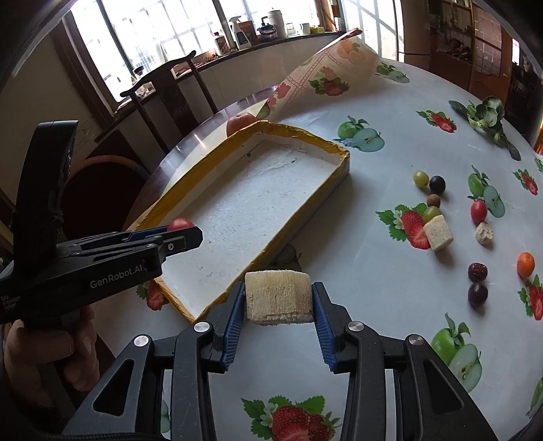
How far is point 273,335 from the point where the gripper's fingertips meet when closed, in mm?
94

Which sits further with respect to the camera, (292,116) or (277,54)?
(277,54)

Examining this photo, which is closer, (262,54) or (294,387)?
(294,387)

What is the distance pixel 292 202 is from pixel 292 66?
56.49 inches

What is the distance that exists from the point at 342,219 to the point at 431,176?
6.96 inches

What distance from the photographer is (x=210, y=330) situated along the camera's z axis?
73mm

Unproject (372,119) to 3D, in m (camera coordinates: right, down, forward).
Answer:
(0.182, -0.216, 0.327)

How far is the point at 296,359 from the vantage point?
0.176 meters

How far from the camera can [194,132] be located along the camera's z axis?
576mm

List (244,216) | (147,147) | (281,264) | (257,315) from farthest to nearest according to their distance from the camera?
(147,147) → (244,216) → (281,264) → (257,315)

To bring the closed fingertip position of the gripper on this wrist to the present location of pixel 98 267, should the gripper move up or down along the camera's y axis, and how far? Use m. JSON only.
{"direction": "up", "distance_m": 0.019}

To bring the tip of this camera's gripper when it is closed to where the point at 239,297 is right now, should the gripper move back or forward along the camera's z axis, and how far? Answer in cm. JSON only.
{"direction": "back", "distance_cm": 2.9}

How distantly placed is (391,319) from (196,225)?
28.4cm

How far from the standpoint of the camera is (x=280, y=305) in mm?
98

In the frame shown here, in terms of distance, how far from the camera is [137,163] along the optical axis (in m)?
1.004

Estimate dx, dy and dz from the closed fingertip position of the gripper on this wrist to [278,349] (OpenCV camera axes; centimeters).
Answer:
(0.0, 7.9, 5.7)

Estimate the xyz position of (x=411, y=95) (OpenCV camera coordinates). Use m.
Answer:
(0.301, -0.308, 0.317)

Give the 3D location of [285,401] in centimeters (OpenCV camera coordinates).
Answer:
(0.9, 16.2, 15.3)

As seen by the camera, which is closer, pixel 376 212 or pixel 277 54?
pixel 376 212

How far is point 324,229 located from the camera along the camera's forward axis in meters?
0.252

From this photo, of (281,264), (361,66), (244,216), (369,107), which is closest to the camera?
(281,264)

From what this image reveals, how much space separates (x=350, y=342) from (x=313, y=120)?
41.0cm

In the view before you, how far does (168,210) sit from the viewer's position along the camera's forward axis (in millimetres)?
302

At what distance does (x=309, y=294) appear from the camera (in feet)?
0.347

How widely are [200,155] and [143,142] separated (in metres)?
0.806

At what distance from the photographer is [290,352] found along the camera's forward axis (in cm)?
18.2

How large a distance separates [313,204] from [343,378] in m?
0.194
